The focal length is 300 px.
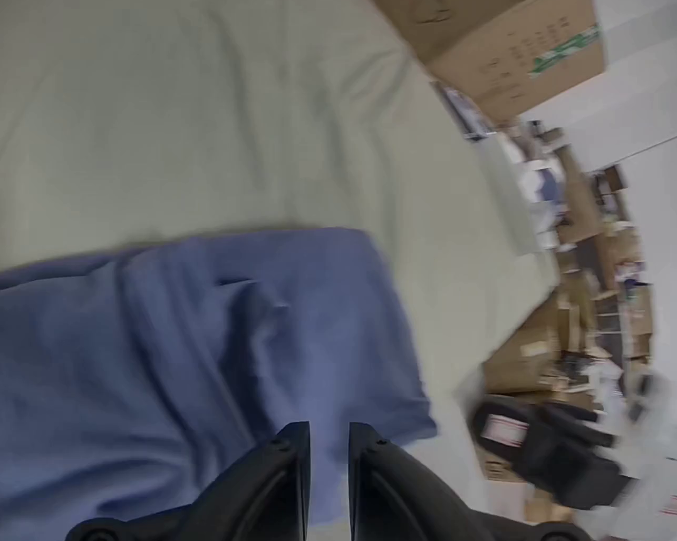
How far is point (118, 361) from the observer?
117 mm

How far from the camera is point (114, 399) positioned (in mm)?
109

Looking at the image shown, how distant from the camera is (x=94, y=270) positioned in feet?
0.409

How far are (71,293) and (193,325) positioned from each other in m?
0.070

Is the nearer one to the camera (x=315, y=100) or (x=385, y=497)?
(x=385, y=497)

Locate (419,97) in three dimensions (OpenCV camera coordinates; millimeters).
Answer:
(147, -319, 482)

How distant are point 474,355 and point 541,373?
102.2cm

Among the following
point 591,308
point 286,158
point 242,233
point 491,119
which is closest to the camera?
point 242,233

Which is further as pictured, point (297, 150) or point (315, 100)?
point (315, 100)

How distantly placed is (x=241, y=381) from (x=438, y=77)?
2.652 feet

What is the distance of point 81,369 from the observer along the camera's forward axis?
104 millimetres

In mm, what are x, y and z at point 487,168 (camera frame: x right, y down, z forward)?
(331, -233, 595)

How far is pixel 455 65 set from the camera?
604 millimetres

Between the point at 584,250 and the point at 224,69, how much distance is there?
2107mm

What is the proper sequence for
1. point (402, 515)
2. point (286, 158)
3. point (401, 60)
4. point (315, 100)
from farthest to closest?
point (401, 60) > point (315, 100) > point (286, 158) > point (402, 515)

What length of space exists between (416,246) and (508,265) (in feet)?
0.983

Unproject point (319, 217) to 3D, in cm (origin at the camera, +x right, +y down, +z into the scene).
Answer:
(-1.5, -4.3, 23.8)

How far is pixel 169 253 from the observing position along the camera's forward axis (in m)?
0.147

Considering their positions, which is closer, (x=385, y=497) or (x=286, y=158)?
(x=385, y=497)

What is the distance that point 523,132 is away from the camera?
98.8cm

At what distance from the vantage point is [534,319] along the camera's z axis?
106.8cm

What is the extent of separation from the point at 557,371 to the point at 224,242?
4.438 feet

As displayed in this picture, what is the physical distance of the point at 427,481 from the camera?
58mm
